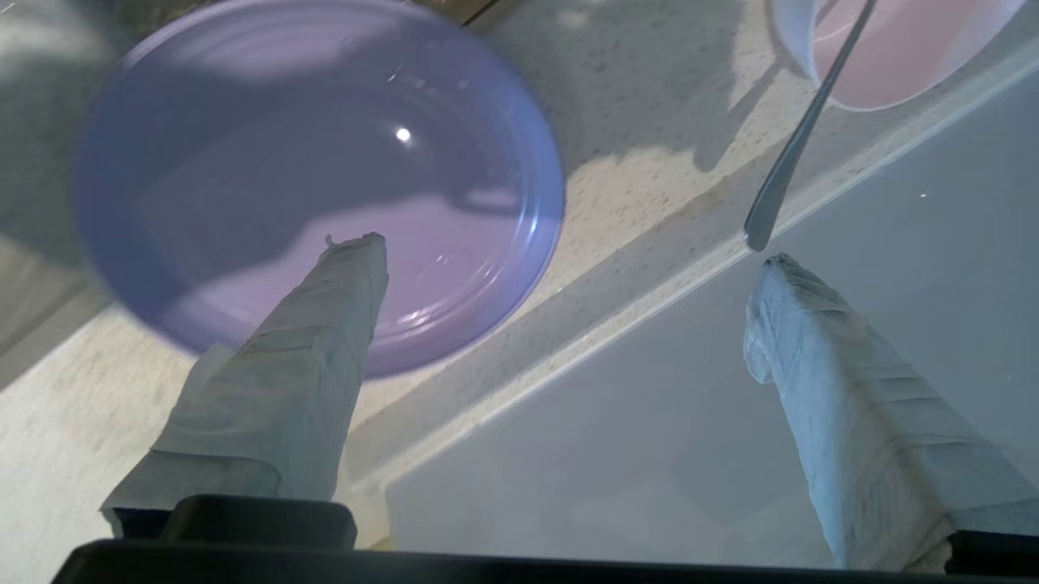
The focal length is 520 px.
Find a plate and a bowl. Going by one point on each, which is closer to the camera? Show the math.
Plate: pixel (309, 163), depth: about 22.6 cm
Bowl: pixel (910, 49), depth: about 25.5 cm
Compare the depths: 22.6 < 25.5
Closer to the camera: plate
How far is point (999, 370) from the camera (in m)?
0.223
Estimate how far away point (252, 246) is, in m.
0.245
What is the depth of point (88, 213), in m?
0.216
